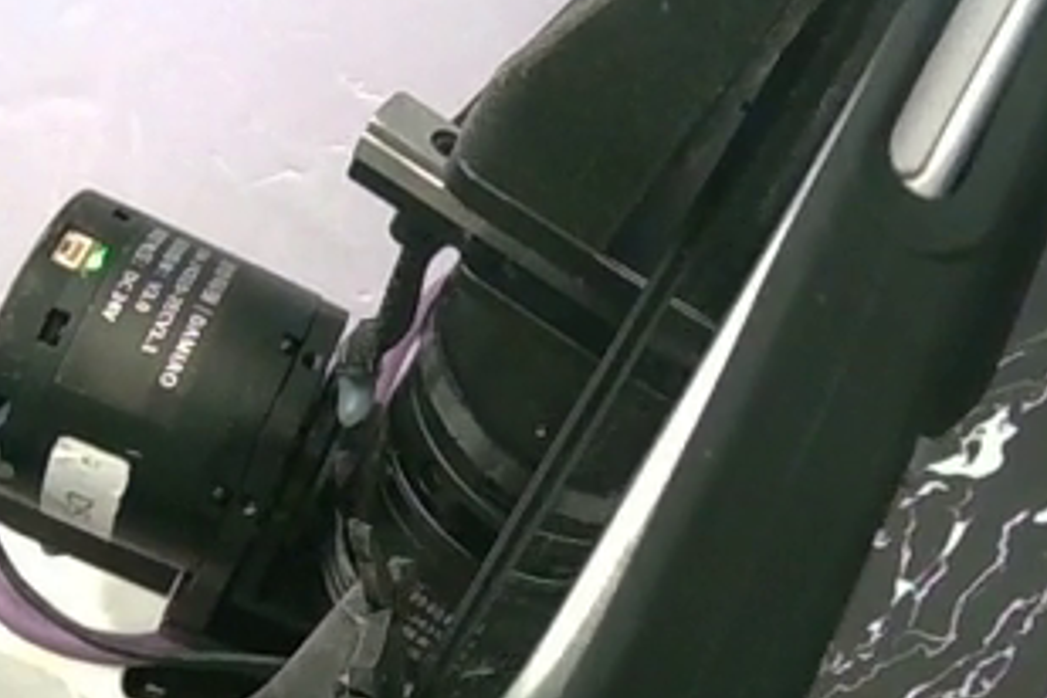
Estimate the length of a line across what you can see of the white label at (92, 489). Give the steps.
Physical size ≈ 1.3 cm
Edge pixels: (44, 473), (121, 499)
Size in the image = sqrt((121 - 44)^2 + (499 - 473)^2) = 81 px
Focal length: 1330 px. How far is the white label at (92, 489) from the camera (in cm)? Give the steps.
Distance from the camera = focal length * physical size / size in the image = 1330 * 1.3 / 81 = 21.3 cm
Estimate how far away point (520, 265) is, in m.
0.16
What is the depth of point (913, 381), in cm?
8.0
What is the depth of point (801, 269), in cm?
8.0
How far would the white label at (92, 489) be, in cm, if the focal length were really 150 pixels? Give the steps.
Distance from the camera = focal length * physical size / size in the image = 150 * 1.3 / 81 = 2.4 cm
